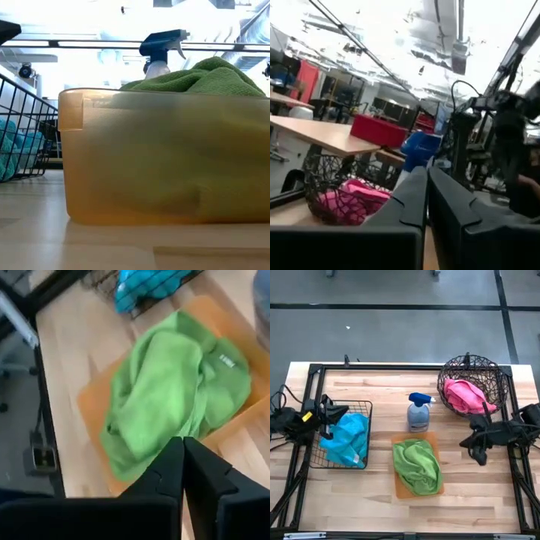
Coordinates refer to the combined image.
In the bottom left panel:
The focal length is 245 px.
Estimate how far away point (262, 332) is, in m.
0.309
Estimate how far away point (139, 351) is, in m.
0.301
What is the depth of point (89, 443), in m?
0.432
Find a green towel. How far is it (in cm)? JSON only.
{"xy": [173, 398], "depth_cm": 27.4}
